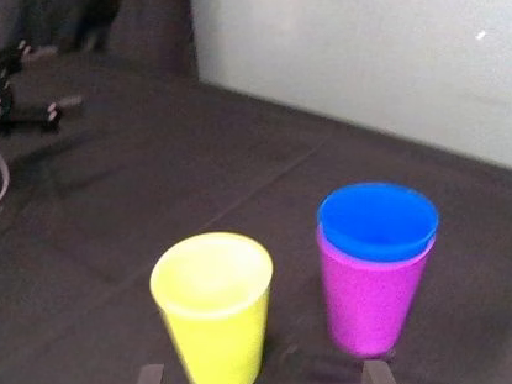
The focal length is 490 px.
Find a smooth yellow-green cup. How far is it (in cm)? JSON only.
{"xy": [210, 282], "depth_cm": 29.1}
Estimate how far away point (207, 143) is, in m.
0.558
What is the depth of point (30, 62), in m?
0.448
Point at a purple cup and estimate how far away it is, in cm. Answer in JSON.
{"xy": [369, 295], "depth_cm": 26.7}
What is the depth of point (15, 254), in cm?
41.8
